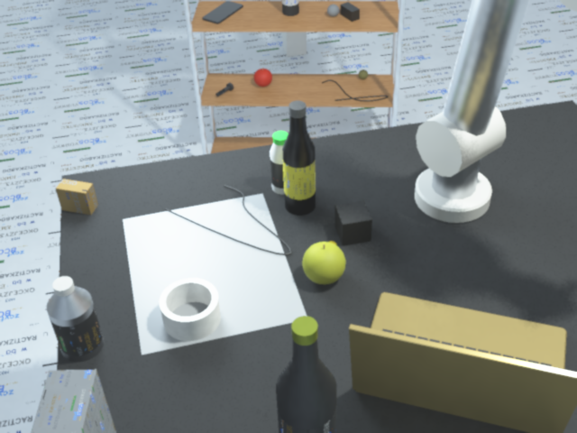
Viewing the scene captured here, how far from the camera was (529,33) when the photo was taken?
12.563 feet

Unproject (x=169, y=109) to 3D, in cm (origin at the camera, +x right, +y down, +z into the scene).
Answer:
(-53.0, -47.4, 341.9)

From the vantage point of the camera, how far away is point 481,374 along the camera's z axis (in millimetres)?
1013

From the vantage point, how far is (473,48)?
1229mm

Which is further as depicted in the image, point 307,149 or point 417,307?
point 307,149

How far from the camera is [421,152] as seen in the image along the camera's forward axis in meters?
1.418

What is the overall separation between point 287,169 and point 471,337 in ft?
1.475

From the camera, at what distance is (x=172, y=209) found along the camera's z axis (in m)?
1.507

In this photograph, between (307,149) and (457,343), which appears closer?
(457,343)

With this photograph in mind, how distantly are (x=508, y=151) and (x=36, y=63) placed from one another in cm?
280.2

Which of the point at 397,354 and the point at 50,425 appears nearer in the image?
the point at 50,425

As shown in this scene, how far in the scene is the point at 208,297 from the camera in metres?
1.295

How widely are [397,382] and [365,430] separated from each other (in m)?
0.088

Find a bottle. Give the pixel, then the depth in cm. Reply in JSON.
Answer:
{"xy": [306, 385], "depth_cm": 91.7}

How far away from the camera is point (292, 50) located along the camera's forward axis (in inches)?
146.09

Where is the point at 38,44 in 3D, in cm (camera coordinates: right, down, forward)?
(-126.8, -87.1, 390.6)

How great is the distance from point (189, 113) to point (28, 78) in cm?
87.0

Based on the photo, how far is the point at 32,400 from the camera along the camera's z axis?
7.460 ft
